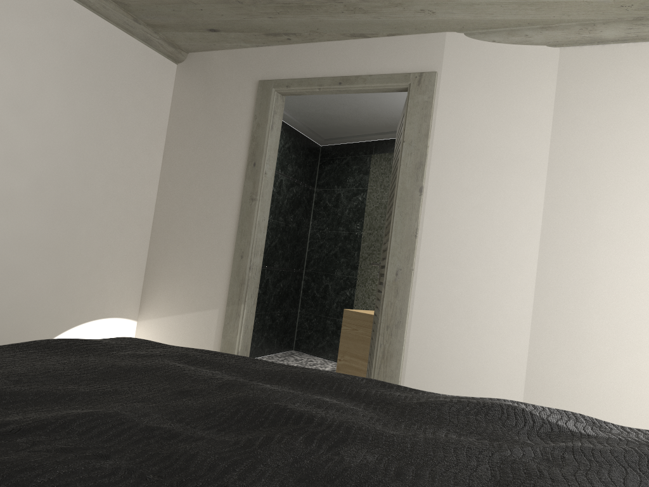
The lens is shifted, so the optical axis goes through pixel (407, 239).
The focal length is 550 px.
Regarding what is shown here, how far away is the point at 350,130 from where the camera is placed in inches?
264

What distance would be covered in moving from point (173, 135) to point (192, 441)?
13.5 feet

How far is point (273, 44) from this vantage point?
4.24m

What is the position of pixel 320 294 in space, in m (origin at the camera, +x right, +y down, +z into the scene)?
(-1.14, 0.72, 7.22)

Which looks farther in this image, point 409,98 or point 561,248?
point 409,98

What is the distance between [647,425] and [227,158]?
3449 millimetres

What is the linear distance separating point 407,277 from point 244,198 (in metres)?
1.49

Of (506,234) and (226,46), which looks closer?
(506,234)

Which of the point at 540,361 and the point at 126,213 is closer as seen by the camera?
the point at 540,361

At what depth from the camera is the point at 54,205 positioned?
369cm

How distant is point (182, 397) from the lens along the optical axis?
4.33 ft

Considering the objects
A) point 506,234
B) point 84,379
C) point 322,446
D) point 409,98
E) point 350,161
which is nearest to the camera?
point 322,446

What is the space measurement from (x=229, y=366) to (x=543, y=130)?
2.45 metres

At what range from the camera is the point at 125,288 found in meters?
4.38

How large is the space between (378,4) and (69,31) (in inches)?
81.6

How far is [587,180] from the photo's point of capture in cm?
332

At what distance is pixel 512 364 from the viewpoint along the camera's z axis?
3363 millimetres

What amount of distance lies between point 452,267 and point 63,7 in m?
3.04

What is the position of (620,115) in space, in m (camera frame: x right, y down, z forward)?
(1.26, -0.74, 3.29)

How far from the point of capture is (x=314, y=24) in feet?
12.5

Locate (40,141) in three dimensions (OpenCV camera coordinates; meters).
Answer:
(-2.35, -0.63, 3.54)

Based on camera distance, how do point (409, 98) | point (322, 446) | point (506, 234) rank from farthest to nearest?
point (409, 98) → point (506, 234) → point (322, 446)

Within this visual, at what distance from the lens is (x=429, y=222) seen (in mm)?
3580
